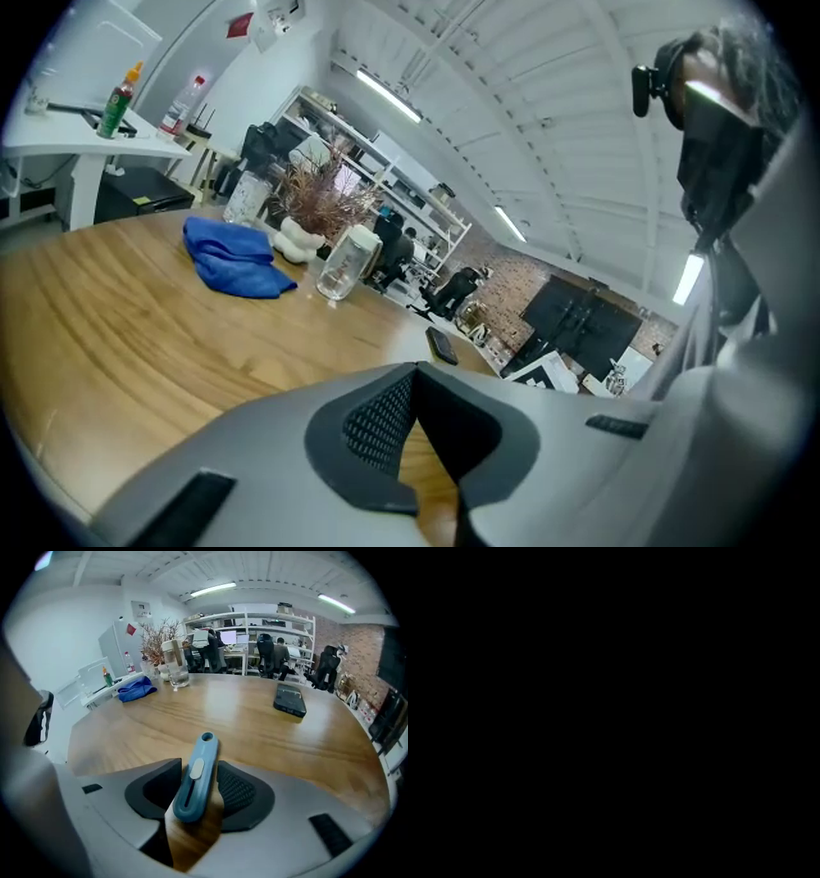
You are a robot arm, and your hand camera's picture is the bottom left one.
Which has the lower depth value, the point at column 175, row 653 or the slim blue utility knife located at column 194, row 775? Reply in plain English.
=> Comparing the point at column 175, row 653 with the slim blue utility knife located at column 194, row 775, the nearer to the camera is the slim blue utility knife located at column 194, row 775.
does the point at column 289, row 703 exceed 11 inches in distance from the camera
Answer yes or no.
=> No
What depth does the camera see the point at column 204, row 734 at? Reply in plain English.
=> The depth at the point at column 204, row 734 is 5.2 inches.
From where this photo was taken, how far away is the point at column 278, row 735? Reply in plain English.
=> In this image, the depth of the point at column 278, row 735 is roughly 4.9 inches.
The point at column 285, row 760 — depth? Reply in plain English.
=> The camera sees the point at column 285, row 760 at a depth of 3.6 inches.
